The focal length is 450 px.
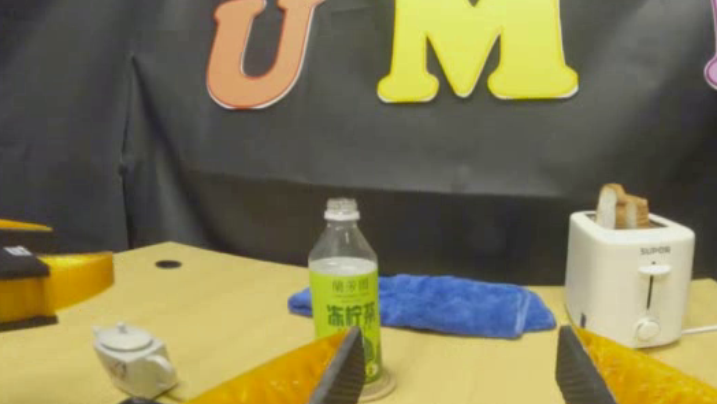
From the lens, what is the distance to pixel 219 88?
1011 millimetres

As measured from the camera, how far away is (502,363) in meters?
0.452

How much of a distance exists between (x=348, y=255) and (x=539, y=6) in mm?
575

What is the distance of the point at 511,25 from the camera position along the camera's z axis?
0.659 m

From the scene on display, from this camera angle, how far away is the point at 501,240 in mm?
705

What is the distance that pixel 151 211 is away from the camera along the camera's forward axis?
45.49 inches

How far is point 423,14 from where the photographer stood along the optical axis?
745 mm

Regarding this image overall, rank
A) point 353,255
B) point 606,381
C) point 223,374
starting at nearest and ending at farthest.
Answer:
point 606,381 → point 353,255 → point 223,374

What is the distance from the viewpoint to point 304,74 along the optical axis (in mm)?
891

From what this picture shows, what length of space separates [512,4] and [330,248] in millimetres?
577

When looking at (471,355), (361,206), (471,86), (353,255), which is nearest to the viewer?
(353,255)

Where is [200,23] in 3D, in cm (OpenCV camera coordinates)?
(-46.2, -51.6, 106.9)

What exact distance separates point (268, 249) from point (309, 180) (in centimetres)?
21.8

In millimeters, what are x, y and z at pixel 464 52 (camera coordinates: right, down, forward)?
(177, -291, 708)

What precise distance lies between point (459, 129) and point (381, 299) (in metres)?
0.342

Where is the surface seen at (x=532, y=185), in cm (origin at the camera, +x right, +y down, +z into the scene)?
(27.4, -2.6, 66.2)

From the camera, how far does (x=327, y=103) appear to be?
2.821 ft

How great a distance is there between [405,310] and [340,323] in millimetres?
230

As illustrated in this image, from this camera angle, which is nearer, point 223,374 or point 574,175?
point 223,374

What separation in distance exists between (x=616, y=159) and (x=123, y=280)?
2.936 ft

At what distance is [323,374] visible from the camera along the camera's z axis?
4.89 inches

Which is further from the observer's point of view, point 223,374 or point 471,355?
point 471,355

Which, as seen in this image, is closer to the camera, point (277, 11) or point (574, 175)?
point (574, 175)
